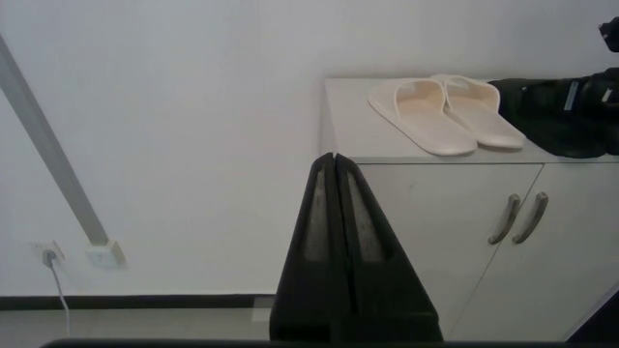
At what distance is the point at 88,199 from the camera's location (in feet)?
2.201

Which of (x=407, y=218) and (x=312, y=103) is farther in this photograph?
(x=312, y=103)

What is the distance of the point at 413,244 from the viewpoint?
1.405 ft

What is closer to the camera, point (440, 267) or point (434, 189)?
point (434, 189)

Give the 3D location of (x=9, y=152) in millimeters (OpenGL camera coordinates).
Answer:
(-577, 50, -596)

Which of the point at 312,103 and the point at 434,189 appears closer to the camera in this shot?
the point at 434,189

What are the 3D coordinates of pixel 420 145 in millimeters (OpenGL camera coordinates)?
(127, 37, -355)

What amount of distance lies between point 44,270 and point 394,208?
0.906 meters

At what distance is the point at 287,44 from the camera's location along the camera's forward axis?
51.8cm

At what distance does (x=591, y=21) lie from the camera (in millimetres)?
536

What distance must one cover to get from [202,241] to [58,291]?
1.469 feet

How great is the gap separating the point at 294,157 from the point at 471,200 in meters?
0.349

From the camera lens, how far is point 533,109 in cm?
40.6

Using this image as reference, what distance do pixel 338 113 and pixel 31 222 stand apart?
749 millimetres

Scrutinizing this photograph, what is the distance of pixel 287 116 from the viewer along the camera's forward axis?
58.9 centimetres

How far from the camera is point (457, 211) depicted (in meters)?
0.398

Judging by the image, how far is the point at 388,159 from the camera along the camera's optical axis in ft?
1.119

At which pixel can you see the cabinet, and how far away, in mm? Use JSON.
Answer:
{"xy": [425, 202], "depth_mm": 383}
